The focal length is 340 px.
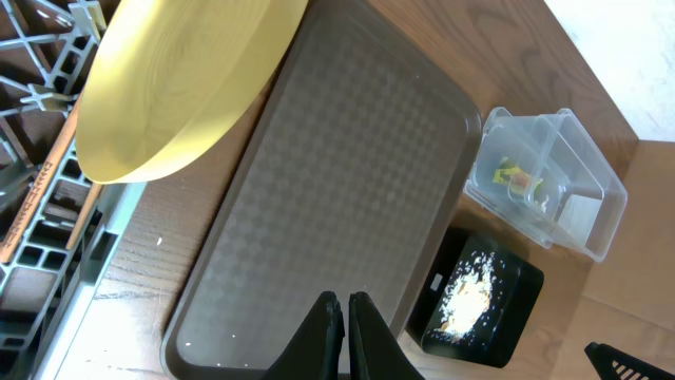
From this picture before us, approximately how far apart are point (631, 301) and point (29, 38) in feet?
3.512

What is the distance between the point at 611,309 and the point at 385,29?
843 mm

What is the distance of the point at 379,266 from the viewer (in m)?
0.442

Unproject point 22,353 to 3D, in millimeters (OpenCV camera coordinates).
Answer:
(-229, 117, 246)

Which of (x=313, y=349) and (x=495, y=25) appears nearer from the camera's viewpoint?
(x=313, y=349)

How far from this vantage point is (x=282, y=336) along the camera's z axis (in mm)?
384

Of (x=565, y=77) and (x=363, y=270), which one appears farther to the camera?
(x=565, y=77)

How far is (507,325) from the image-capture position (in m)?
0.624

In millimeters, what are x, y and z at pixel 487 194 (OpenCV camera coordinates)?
(223, 6, 517)

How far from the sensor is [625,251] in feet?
2.606

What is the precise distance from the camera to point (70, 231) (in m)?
0.252

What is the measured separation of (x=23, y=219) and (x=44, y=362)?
98 mm

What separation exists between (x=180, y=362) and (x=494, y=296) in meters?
0.509

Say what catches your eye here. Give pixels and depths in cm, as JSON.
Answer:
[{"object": "plate", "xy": [179, 84], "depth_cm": 18.9}]

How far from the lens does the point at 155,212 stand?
29.0 cm

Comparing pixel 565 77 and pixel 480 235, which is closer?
pixel 480 235

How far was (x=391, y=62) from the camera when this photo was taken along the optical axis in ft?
1.274

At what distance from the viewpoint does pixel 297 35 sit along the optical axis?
325 mm
